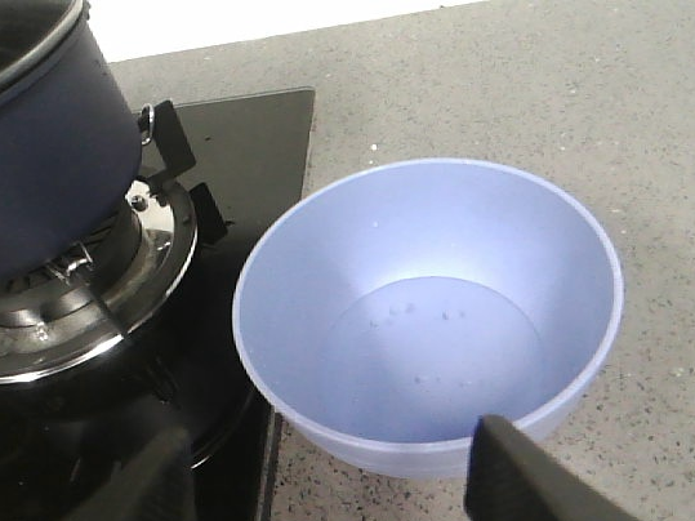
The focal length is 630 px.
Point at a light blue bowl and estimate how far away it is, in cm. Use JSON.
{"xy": [428, 295], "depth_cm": 32.3}
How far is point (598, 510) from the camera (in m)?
0.08
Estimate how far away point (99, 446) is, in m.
0.31
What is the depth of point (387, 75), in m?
0.49
